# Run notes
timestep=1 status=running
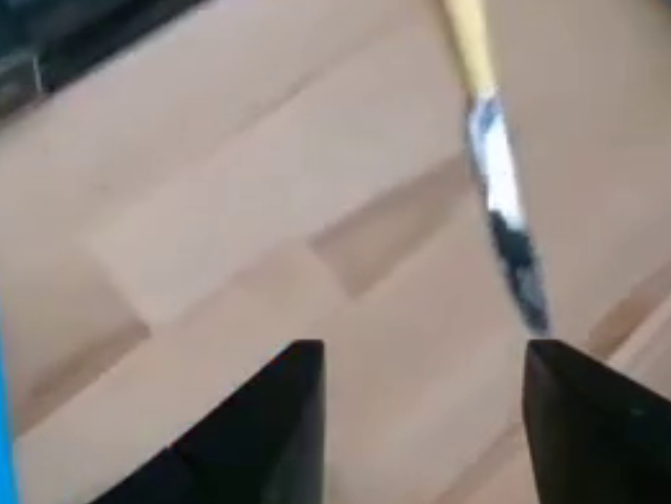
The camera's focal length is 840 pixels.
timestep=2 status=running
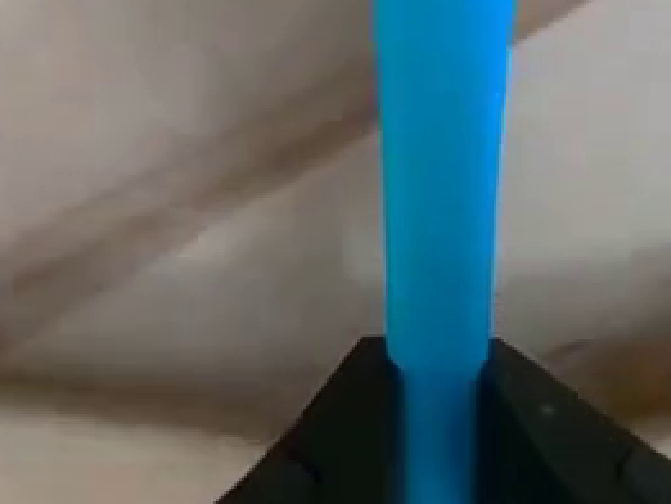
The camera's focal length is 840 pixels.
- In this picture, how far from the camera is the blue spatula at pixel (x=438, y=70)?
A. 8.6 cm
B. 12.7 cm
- A. 8.6 cm
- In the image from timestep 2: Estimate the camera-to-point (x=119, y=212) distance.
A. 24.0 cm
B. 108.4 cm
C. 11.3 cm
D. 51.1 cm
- C. 11.3 cm
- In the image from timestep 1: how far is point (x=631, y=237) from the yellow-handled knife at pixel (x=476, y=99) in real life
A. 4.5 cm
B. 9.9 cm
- B. 9.9 cm
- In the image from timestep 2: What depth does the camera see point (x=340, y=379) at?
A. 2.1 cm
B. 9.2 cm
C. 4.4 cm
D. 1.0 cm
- B. 9.2 cm
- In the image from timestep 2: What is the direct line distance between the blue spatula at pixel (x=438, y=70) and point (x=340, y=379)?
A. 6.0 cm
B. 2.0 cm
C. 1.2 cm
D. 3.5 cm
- D. 3.5 cm
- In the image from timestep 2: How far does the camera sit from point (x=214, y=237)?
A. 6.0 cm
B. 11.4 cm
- B. 11.4 cm
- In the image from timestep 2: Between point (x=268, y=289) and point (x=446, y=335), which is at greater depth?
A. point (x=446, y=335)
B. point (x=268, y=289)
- B. point (x=268, y=289)
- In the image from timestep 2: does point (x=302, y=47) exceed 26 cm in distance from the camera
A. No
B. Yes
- A. No
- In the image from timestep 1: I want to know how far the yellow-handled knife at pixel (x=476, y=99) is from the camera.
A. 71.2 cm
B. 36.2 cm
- B. 36.2 cm
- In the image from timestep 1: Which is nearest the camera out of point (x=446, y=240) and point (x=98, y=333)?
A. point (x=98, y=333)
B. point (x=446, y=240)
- A. point (x=98, y=333)
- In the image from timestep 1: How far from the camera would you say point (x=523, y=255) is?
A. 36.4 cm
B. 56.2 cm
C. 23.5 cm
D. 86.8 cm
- A. 36.4 cm
